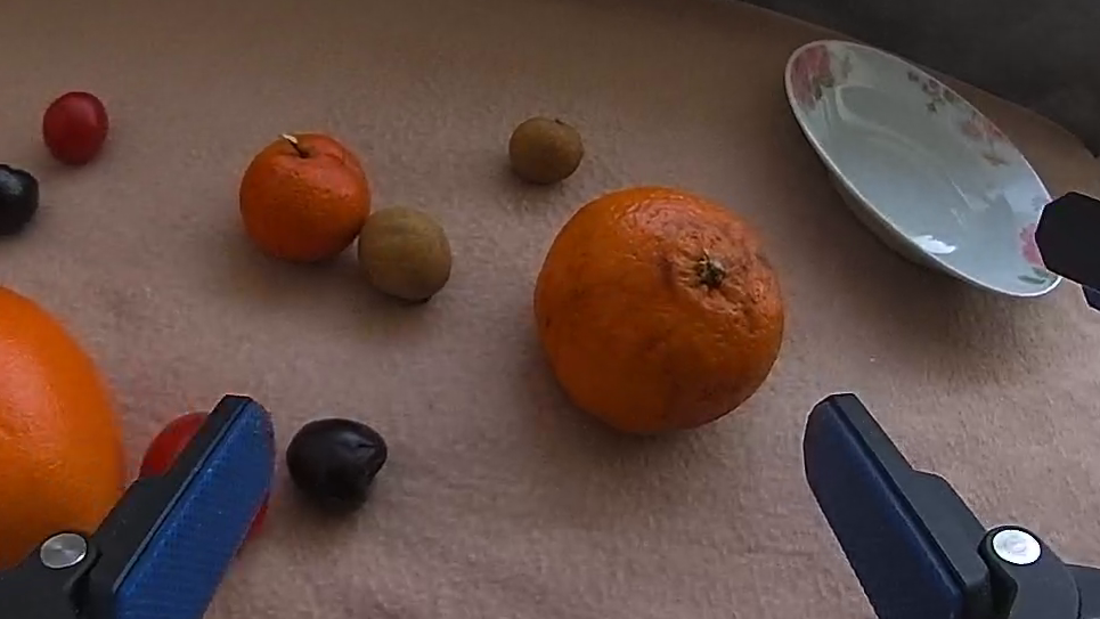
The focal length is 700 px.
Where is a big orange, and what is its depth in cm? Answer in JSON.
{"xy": [658, 294], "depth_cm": 17.3}
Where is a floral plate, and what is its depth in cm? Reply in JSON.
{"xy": [911, 155], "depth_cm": 34.8}
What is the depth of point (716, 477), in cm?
19.1
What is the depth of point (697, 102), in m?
0.328
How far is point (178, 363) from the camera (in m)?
0.171
